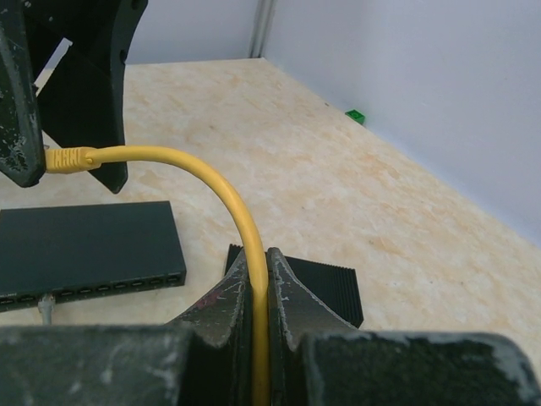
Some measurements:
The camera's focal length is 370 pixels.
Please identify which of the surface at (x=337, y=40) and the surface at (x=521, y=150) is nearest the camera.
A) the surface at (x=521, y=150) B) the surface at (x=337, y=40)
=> A
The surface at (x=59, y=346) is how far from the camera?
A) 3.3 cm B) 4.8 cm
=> A
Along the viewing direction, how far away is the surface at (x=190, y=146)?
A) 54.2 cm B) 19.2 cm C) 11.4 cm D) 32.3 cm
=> A
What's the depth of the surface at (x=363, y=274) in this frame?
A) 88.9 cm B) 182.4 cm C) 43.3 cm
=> C
